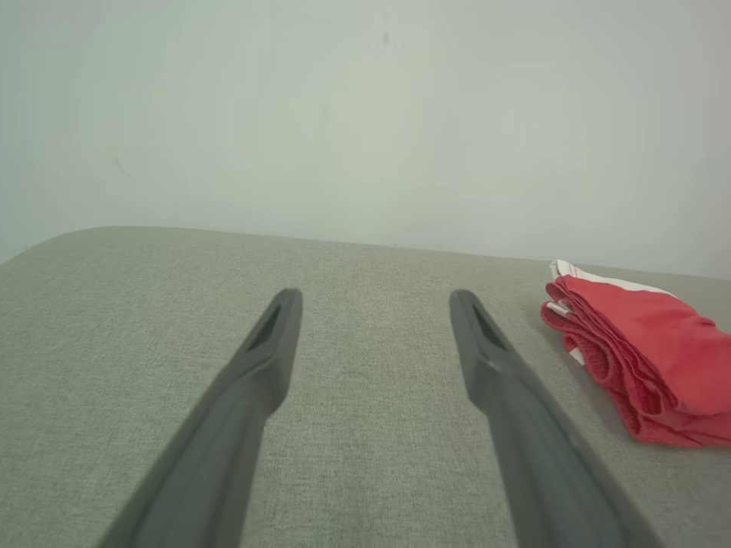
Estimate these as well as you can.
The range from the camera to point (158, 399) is 22 cm.
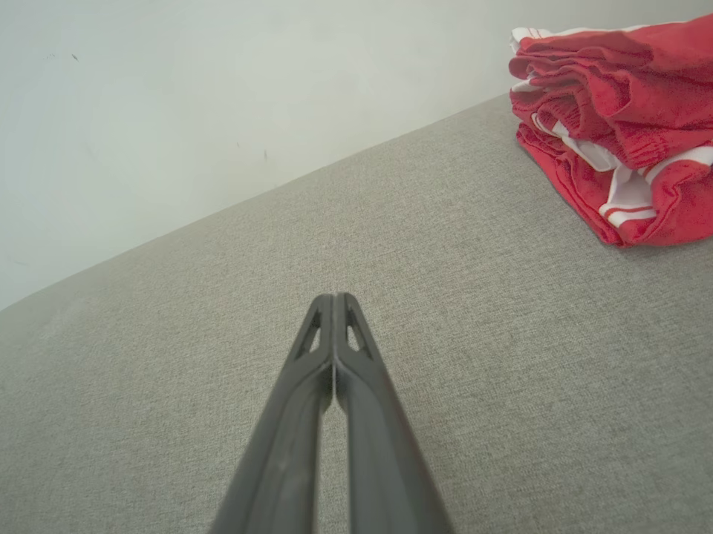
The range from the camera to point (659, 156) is 18 cm.
